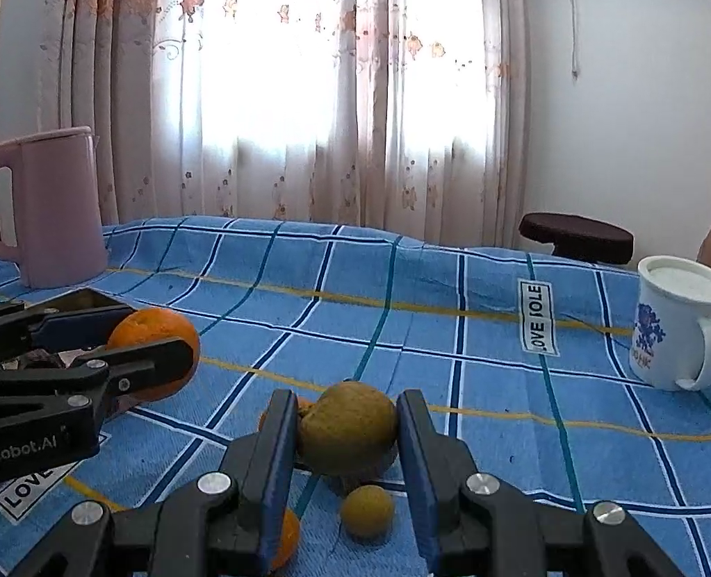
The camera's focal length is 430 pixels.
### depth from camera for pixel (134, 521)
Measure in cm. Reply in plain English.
It's 6.6 centimetres away.

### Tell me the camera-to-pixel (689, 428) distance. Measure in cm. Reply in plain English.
Estimated at 24.2 centimetres.

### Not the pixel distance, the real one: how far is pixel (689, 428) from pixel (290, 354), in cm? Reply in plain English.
33.6 centimetres or so.

